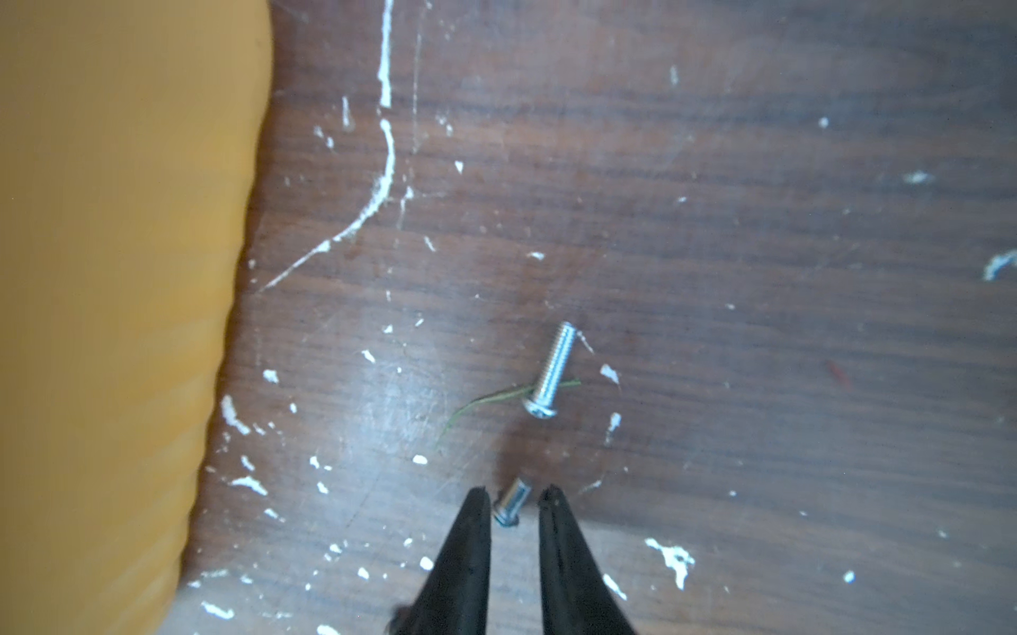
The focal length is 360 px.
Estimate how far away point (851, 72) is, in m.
0.077
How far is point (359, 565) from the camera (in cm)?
11.5
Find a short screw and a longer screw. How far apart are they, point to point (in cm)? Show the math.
Short screw: pixel (508, 505), depth ≈ 10.3 cm
Longer screw: pixel (551, 374), depth ≈ 9.2 cm
Gap across the image ≈ 3.9 cm
Depth gap = 10.3 - 9.2 = 1.1 cm
Distance = √(gap across the image² + depth gap²) = √(3.9² + 1.1²) = 4.1 cm
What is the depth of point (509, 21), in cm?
8.1
